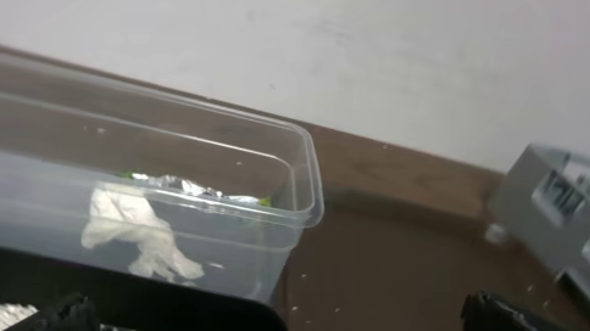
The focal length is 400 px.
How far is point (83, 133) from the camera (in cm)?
34.0
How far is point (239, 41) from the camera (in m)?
0.561
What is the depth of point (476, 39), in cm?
56.0
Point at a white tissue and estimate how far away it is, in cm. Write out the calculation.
Position in the image: (124, 220)
Edges: (91, 206), (202, 267)
Size in the image = sqrt((202 - 91)**2 + (267 - 206)**2) = 127 px
Physical size ~ 7.7 cm
Distance from the camera = focal length * physical size / size in the image = 400 * 7.7 / 127 = 24.3 cm
